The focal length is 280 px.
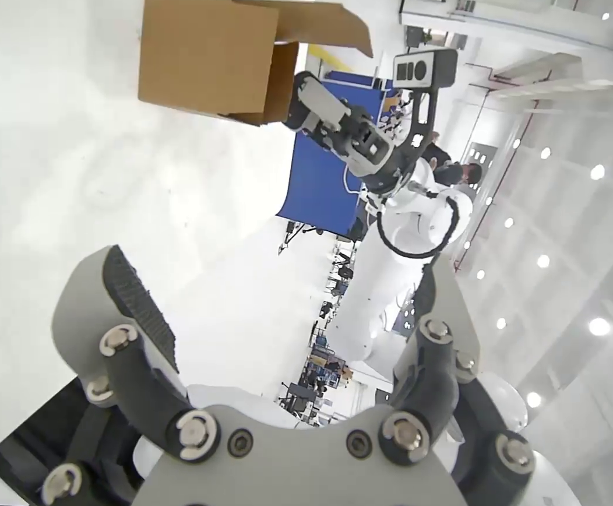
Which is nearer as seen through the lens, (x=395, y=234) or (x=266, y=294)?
(x=395, y=234)

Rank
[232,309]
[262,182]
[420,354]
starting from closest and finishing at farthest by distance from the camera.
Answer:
[420,354] → [262,182] → [232,309]

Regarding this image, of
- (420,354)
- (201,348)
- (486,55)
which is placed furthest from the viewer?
(486,55)

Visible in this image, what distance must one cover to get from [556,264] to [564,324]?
1.143 meters

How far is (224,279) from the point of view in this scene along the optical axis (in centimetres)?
238.2

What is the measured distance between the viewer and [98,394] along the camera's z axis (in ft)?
0.226

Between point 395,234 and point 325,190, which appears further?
point 325,190

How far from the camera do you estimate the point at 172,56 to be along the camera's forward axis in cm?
20.9

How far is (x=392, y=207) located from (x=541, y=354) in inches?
270.35

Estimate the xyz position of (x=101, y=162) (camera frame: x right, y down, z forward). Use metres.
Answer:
(-0.167, -0.074, 0.215)

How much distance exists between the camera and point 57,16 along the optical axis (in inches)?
6.02

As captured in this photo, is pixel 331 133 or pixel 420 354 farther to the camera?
pixel 331 133

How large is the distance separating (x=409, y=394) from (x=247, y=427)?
0.040 metres

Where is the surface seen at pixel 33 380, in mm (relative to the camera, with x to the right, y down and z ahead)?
(-214, 100, 200)

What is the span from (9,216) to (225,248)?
31.0cm

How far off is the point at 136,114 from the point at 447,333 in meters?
0.283

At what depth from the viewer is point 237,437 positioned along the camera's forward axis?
60 mm

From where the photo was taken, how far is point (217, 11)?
0.189m

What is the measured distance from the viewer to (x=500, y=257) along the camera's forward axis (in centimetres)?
666.2

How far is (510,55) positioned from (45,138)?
346.55 inches

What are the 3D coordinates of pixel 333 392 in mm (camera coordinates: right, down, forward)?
(647, 3406, 6813)

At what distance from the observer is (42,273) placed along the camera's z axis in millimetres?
192

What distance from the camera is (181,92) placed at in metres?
0.216
